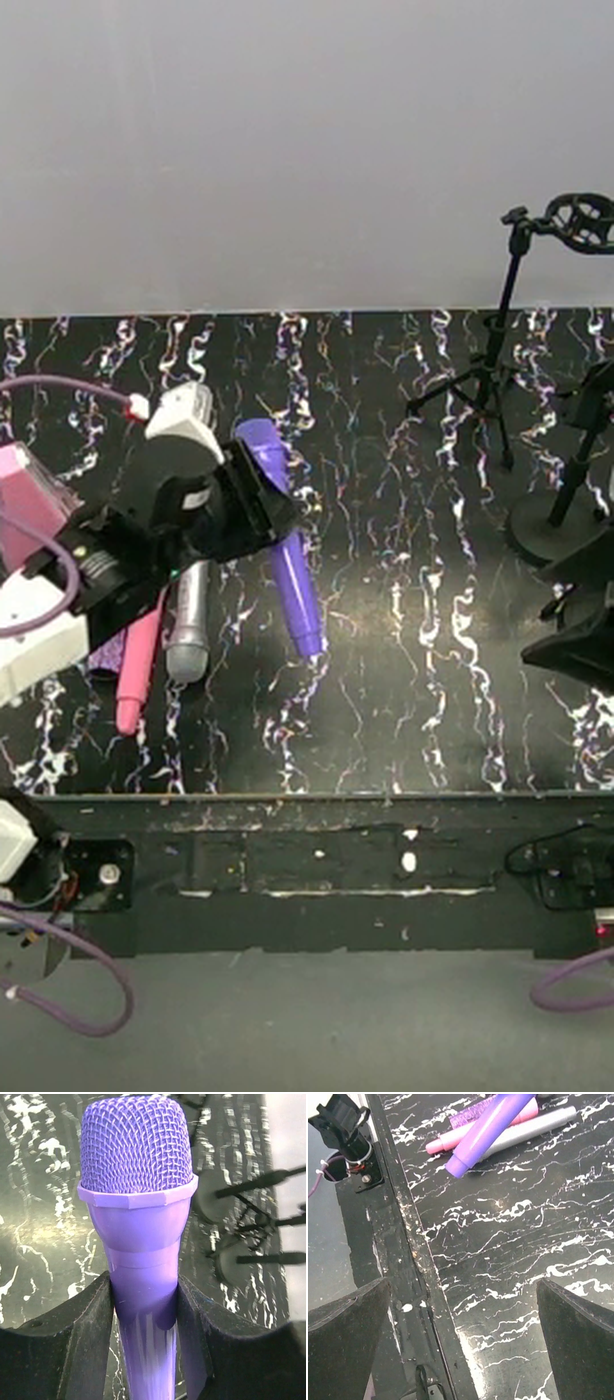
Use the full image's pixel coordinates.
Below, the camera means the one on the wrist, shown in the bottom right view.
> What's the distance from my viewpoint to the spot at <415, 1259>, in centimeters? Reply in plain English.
In this image, the depth of the spot at <415, 1259> is roughly 47.9 centimetres.
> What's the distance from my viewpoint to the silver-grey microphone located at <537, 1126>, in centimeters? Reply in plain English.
In this image, the depth of the silver-grey microphone located at <537, 1126> is roughly 49.1 centimetres.
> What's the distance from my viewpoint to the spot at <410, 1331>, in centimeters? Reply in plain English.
In this image, the depth of the spot at <410, 1331> is roughly 42.9 centimetres.
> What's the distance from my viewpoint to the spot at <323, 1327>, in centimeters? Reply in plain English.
In this image, the depth of the spot at <323, 1327> is roughly 8.1 centimetres.
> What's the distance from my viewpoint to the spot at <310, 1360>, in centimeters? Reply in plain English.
In this image, the depth of the spot at <310, 1360> is roughly 7.4 centimetres.
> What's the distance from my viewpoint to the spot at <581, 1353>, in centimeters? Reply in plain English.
In this image, the depth of the spot at <581, 1353> is roughly 9.1 centimetres.
